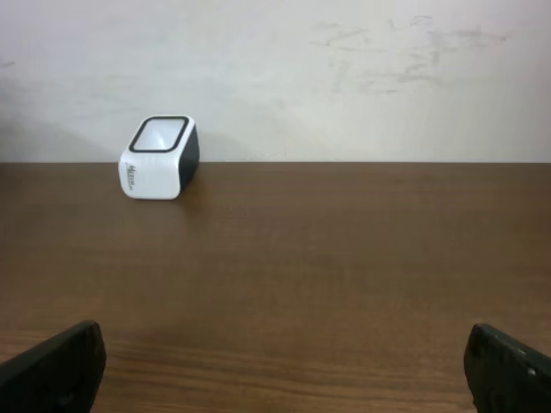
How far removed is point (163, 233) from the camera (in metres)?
0.46

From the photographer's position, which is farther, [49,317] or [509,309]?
[49,317]

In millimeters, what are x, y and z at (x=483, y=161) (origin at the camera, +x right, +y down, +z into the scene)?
(332, -72, 584)

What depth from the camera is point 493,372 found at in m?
0.08

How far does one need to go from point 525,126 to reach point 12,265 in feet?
2.32

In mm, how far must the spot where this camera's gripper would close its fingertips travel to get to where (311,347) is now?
219

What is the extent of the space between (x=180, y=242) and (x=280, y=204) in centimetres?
14.2

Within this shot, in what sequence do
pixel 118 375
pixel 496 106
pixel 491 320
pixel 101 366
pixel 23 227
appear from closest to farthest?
1. pixel 101 366
2. pixel 118 375
3. pixel 491 320
4. pixel 23 227
5. pixel 496 106

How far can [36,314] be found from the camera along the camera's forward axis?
0.35 metres

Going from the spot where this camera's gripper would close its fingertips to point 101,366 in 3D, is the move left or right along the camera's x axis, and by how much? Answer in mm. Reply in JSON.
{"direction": "left", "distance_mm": 47}

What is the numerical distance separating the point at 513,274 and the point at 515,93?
31.1cm

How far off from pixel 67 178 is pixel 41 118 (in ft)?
0.43

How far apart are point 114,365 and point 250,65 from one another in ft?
1.45

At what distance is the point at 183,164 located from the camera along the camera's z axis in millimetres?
532

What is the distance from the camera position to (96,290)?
0.37 m

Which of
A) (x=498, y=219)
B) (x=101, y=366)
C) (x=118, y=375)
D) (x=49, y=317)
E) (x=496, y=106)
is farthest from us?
(x=496, y=106)

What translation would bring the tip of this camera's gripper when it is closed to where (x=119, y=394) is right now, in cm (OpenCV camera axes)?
(-11.5, 10.2, 17.7)

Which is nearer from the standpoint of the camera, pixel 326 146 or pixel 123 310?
pixel 123 310

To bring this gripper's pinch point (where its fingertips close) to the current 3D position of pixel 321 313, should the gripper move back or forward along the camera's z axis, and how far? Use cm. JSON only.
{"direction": "forward", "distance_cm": 23.3}

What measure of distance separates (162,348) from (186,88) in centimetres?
42.4

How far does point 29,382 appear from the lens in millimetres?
69

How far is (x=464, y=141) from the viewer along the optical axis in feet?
1.88

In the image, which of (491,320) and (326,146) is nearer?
(491,320)

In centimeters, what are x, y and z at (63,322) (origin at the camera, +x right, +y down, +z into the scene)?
(-19.0, 10.5, 33.6)

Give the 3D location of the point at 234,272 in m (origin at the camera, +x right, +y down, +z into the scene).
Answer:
(-0.042, 0.068, 0.385)

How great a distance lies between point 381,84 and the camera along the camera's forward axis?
550 millimetres

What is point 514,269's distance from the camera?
0.36 metres
